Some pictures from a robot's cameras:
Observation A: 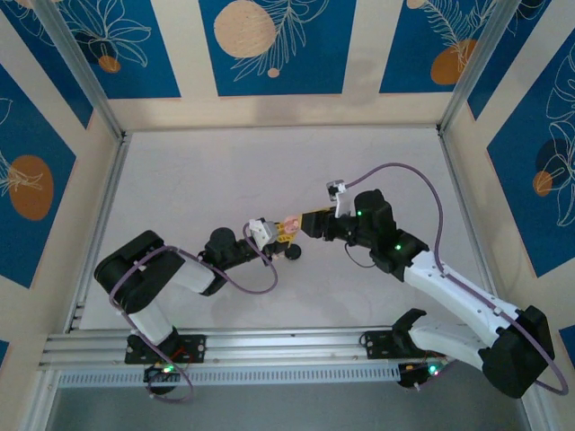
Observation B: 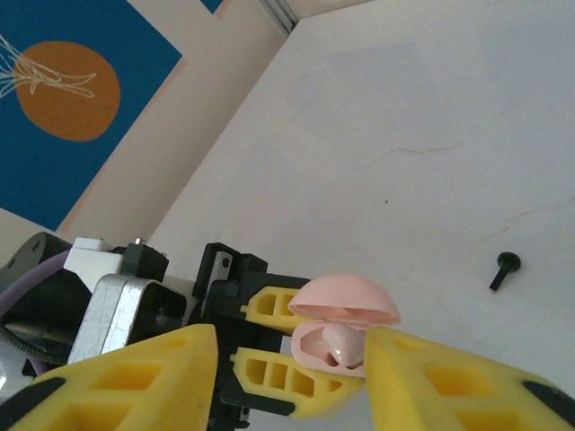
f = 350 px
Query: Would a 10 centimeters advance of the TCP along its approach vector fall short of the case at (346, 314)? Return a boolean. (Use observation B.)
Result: False
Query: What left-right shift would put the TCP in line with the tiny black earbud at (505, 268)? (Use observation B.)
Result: Right: 16.4 centimeters.
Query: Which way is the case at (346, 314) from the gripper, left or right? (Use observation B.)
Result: Right.
